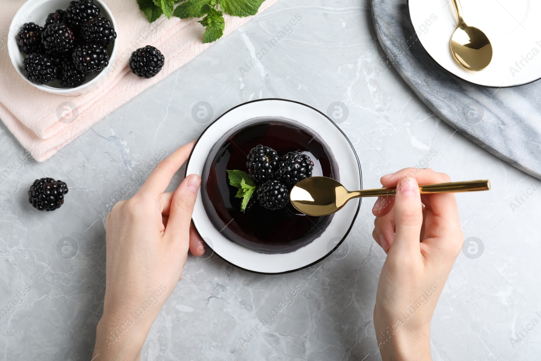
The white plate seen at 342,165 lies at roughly 32cm from the camera.
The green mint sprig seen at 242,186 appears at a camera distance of 29cm.
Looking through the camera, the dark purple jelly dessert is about 31cm away.
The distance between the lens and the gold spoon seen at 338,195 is 29cm.
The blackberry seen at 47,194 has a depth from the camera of 33cm.
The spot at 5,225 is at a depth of 35cm.
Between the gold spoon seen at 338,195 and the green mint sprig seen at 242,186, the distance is 7cm.
